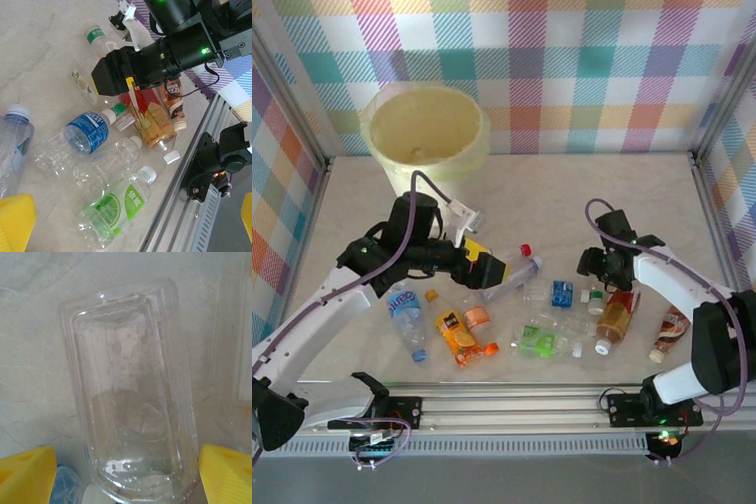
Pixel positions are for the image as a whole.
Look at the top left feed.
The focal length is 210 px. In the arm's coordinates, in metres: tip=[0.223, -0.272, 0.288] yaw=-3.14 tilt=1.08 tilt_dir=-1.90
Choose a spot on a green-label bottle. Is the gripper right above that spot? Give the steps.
Green-label bottle: at (118, 204)
Going straight down, the gripper lands at: (37, 234)
Offset right in the picture ≈ 0.098 m
Offset up in the picture ≈ 0.040 m
Picture right, in the arm's axes = (cos(yaw), sin(yaw)) = (cos(-3.14), sin(-3.14)) = (-1.000, -0.002)
Picture up, in the arm's axes = (-sin(yaw), cos(yaw)) = (0.002, -1.000)
Move = offset right × picture right + offset up × picture up = 0.098 × (-1.000, -0.002) + 0.040 × (0.002, -1.000) = (-0.098, -0.040) m
Target = tip + move = (0.223, -0.272) + (-0.098, -0.040) = (0.125, -0.312) m
Length of the move = √((-0.098)² + (-0.040)²) = 0.106 m
Lined up (within 0.02 m)? 0.106 ≥ 0.02, so no
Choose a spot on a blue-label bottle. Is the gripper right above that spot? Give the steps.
Blue-label bottle: at (87, 131)
Going straight down, the gripper lands at: (37, 234)
Offset right in the picture ≈ 0.031 m
Offset up in the picture ≈ 0.142 m
Picture right, in the arm's axes = (cos(yaw), sin(yaw)) = (cos(-3.14), sin(-3.14)) = (-1.000, -0.002)
Picture up, in the arm's axes = (-sin(yaw), cos(yaw)) = (0.002, -1.000)
Move = offset right × picture right + offset up × picture up = 0.031 × (-1.000, -0.002) + 0.142 × (0.002, -1.000) = (-0.031, -0.142) m
Target = tip + move = (0.223, -0.272) + (-0.031, -0.142) = (0.192, -0.414) m
Length of the move = √((-0.031)² + (-0.142)²) = 0.145 m
Lined up (within 0.02 m)? 0.145 ≥ 0.02, so no
